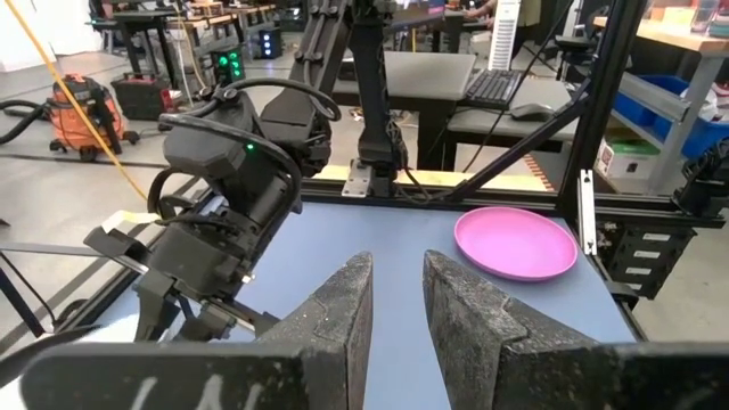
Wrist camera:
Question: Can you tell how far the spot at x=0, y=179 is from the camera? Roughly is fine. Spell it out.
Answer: Two hundred seventy-seven centimetres

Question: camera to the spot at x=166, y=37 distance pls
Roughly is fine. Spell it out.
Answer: Four hundred four centimetres

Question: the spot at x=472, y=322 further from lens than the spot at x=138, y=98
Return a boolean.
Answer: False

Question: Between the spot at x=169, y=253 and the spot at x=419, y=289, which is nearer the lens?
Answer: The spot at x=169, y=253

